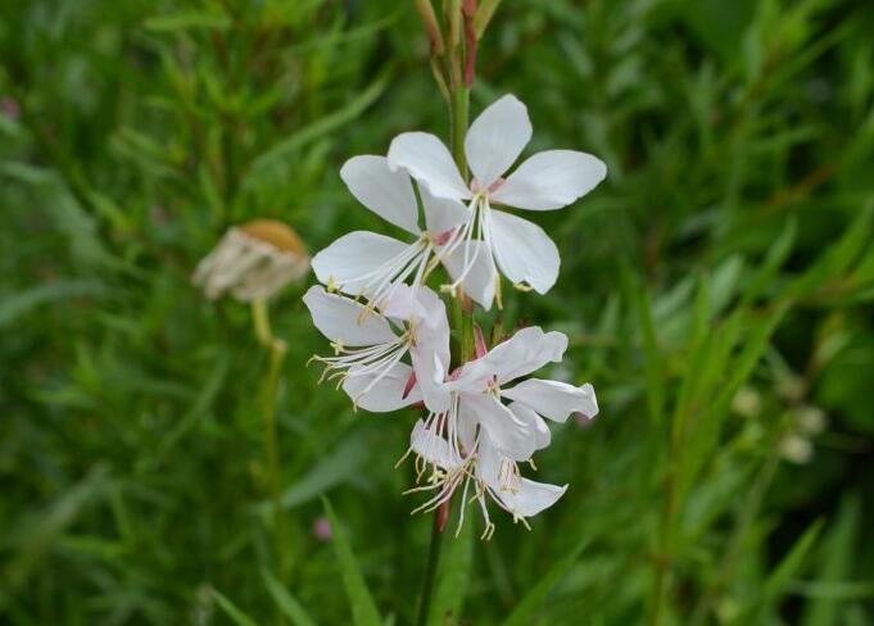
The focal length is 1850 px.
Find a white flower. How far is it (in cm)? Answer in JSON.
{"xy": [489, 190], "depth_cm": 36.4}
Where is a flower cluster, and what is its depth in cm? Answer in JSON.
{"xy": [416, 314], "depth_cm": 35.1}
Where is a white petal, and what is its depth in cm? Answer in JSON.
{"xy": [431, 350], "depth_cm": 35.3}
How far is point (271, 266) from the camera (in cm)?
52.6
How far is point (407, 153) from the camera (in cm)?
34.2
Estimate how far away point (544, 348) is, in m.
0.35
